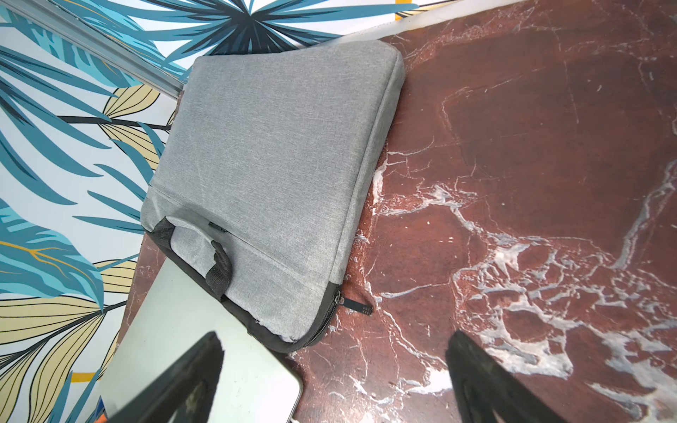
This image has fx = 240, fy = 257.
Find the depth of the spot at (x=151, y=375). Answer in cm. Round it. Roughly 35 centimeters
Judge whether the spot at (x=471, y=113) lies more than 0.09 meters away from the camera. Yep
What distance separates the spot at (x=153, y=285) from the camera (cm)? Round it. Roughly 40 centimeters
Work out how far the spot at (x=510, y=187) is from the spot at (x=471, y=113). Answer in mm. Roughly 69 millimeters
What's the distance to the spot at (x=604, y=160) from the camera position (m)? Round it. Roughly 0.16 meters
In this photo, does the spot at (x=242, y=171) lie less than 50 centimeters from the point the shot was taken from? Yep
